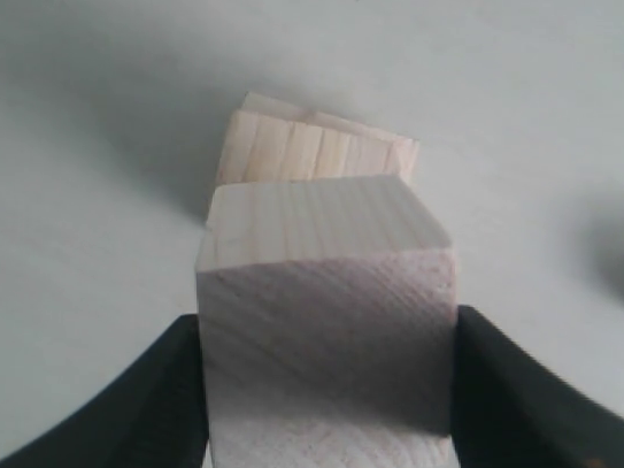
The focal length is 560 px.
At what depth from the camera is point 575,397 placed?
0.085 m

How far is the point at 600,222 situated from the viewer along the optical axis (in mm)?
317

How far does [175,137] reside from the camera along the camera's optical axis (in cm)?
32.7

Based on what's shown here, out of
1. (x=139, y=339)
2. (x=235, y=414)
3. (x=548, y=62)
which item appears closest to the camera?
(x=235, y=414)

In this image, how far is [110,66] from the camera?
1.067 feet

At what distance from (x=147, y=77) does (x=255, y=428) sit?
11.28 inches

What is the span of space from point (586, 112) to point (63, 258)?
0.311m

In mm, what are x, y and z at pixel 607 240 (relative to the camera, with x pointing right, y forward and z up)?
(165, 318, -4)

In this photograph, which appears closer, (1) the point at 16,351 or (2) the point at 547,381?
(2) the point at 547,381

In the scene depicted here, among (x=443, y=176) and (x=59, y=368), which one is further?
(x=59, y=368)

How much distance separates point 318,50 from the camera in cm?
31.6

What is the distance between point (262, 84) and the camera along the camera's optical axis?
320 mm

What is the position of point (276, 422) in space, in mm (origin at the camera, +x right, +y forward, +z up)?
(-5, 79, -25)

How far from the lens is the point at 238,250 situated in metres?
0.108

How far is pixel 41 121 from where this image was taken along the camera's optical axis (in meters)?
0.332

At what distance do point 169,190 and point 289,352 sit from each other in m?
0.250

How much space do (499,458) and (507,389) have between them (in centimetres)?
1.2

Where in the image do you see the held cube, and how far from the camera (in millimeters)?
(328, 329), 107 millimeters
